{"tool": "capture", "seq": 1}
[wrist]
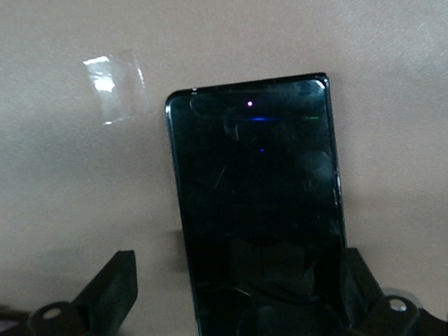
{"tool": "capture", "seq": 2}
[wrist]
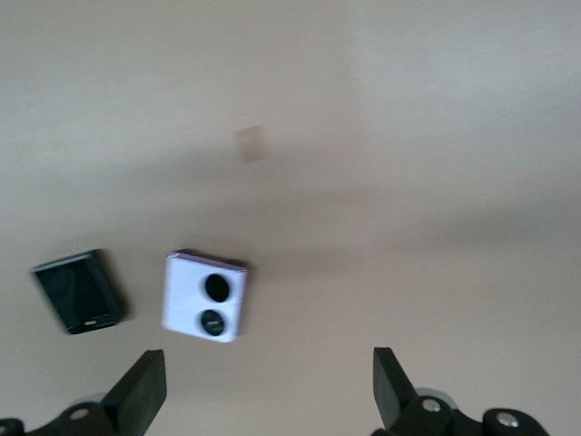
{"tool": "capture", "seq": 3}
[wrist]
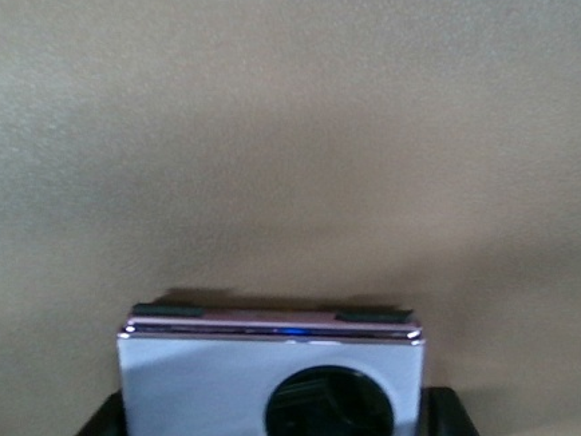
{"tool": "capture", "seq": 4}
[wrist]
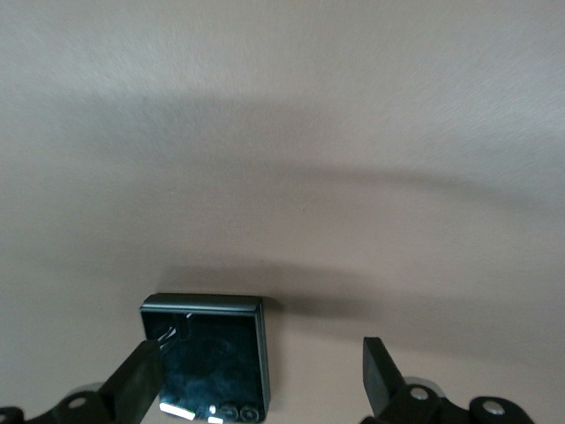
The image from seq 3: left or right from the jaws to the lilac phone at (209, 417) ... Left.
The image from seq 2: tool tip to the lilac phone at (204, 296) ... 0.200 meters.
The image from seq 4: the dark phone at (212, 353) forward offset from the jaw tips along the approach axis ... 0.038 meters.
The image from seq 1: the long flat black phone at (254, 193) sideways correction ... Right: 0.007 meters.
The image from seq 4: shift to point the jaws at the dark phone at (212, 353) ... Left: 0.033 meters, down: 0.024 meters.
